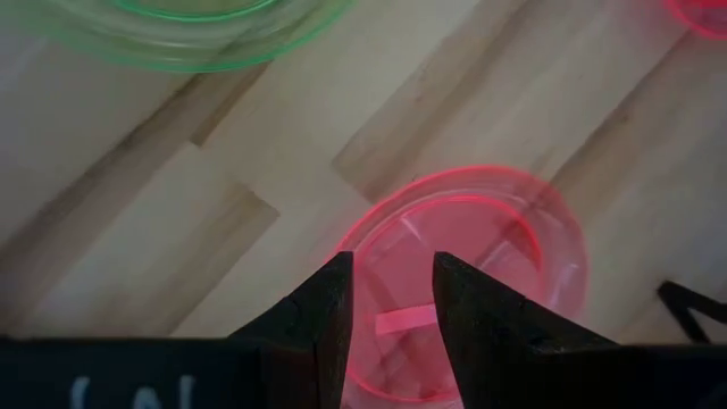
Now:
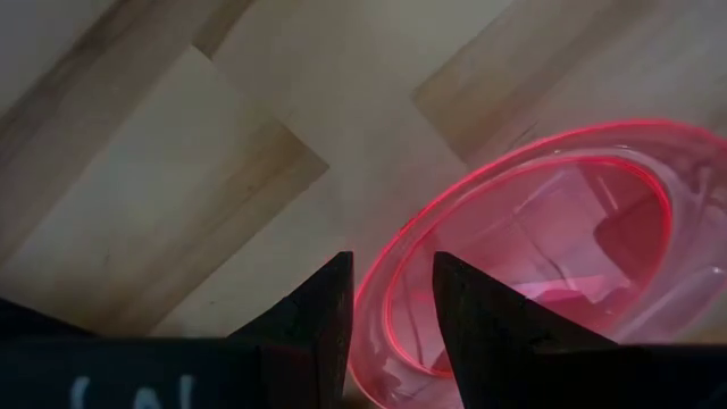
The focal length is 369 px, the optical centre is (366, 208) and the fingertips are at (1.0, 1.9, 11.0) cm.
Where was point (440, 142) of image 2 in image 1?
[353, 191]
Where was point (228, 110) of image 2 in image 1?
[210, 180]
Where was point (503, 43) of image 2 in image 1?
[386, 124]
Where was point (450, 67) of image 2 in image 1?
[354, 140]
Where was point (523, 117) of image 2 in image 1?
[407, 169]
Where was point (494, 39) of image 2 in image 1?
[380, 122]
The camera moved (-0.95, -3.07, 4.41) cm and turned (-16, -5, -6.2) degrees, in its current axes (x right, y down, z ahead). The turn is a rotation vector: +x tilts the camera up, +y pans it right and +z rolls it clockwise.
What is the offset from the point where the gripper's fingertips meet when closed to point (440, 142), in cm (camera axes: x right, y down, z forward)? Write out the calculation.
In image 1: (353, 191)
Lens distortion: small
With the camera's turn undone = (353, 191) rotated by (16, 5, 6.2) degrees = (393, 84)
Disparity in y = 84 − 142 = -58 px
Pixels from centre = 84 − 208 = -124 px
Depth = (focal length × move down − pixels from centre × move ahead) ÷ disparity = (369 × (-3.07) − (-124) × 4.41) ÷ (-58) = (-1132.83 − (-546.84)) ÷ (-58) = -585.99 ÷ (-58) = 10.1 cm
Right of the camera = (x − centre x) × depth ÷ focal length = (440 − 366) × 10.1 ÷ 369 = 2.0 cm
Down from the camera = (y − centre y) × depth ÷ focal length = (142 − 208) × 10.1 ÷ 369 = -1.8 cm
From the fingertips = (right, down, depth) − fingertips = (2.0, -1.8, 10.1) − (1.0, 1.9, 11.0) = (1.0, -3.7, -0.9) cm
Between the fingers? no
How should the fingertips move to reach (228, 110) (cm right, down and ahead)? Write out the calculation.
In image 1: (210, 180)
Lens distortion: small
With the camera's turn undone = (210, 180) rotated by (16, 5, 6.2) degrees = (247, 58)
Disparity in y = 58 − 110 = -52 px
Pixels from centre = 58 − 208 = -150 px
Depth = (focal length × move down − pixels from centre × move ahead) ÷ disparity = (369 × (-3.07) − (-150) × 4.41) ÷ (-52) = (-1132.83 − (-661.5)) ÷ (-52) = -471.33 ÷ (-52) = 9.1 cm
Right of the camera = (x − centre x) × depth ÷ focal length = (228 − 366) × 9.1 ÷ 369 = -3.4 cm
Down from the camera = (y − centre y) × depth ÷ focal length = (110 − 208) × 9.1 ÷ 369 = -2.4 cm
From the fingertips = (right, down, depth) − fingertips = (-3.4, -2.4, 9.1) − (1.0, 1.9, 11.0) = (-4.4, -4.3, -1.9) cm
Between the fingers? no
